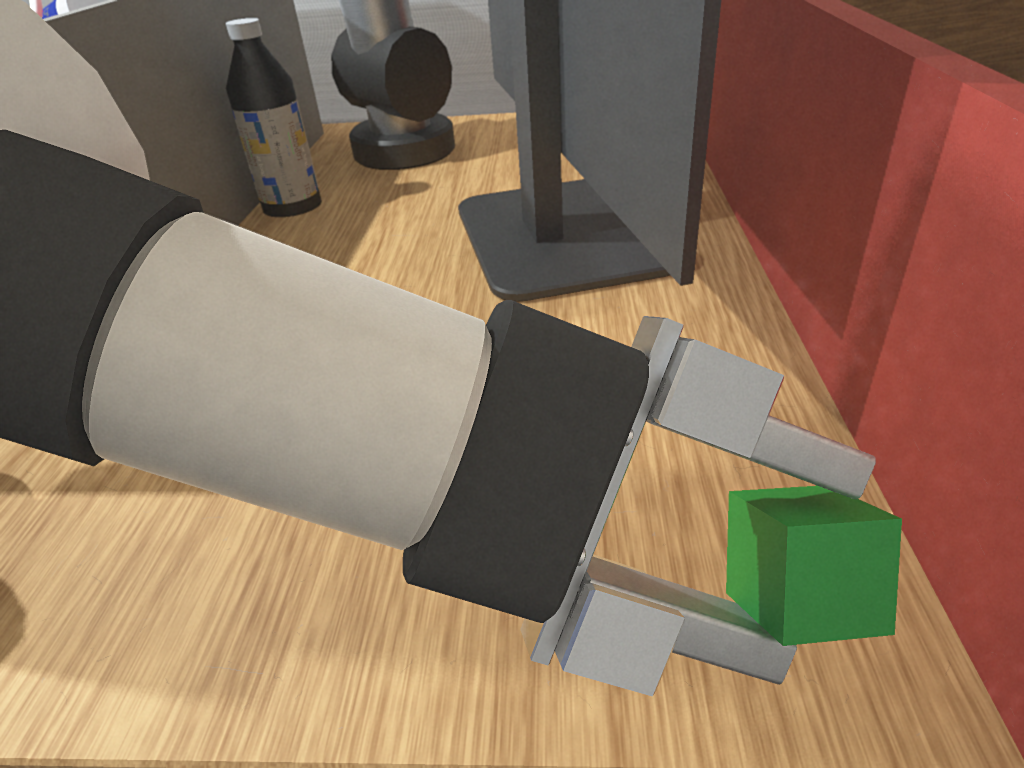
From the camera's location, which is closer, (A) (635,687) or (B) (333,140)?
(A) (635,687)

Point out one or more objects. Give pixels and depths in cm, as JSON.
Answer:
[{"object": "monitor", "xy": [612, 129], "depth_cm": 44.7}]

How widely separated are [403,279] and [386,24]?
34.5cm

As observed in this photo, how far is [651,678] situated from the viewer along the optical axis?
0.185 meters

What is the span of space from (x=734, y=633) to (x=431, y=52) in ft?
2.503

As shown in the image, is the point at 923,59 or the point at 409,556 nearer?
the point at 409,556

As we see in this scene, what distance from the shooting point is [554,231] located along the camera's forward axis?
615 millimetres

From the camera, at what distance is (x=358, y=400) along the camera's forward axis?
0.148 meters

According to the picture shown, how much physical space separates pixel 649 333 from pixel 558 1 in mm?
420

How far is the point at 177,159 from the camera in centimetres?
61.6

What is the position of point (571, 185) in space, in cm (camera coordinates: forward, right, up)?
(72.4, 6.3, 20.9)

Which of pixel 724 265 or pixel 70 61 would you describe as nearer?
pixel 70 61

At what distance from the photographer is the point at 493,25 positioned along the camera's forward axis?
75.5cm

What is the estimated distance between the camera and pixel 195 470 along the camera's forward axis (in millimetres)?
153

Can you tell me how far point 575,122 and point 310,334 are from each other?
0.430 meters

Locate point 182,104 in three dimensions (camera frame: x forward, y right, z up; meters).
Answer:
(0.625, -0.300, 0.255)

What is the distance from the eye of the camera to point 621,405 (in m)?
0.173

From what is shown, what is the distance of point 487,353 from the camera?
16.6 centimetres
